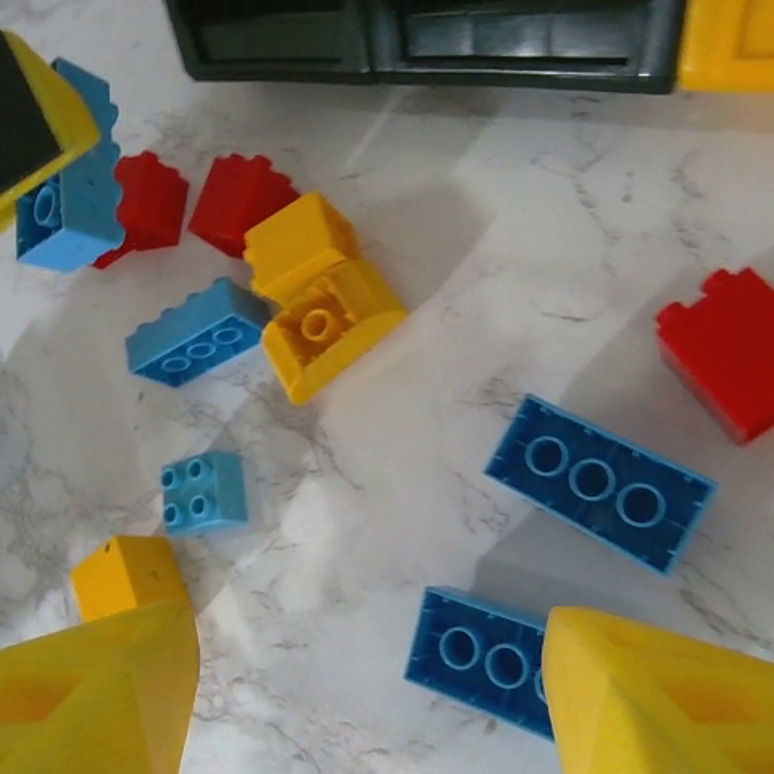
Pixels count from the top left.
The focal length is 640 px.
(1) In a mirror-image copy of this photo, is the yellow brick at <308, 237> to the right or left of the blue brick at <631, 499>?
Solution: right
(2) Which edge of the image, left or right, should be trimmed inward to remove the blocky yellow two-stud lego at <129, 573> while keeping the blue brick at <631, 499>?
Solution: left
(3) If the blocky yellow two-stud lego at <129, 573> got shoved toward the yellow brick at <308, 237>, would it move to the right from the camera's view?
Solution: yes
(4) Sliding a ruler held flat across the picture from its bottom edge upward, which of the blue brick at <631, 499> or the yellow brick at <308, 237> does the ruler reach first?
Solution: the blue brick
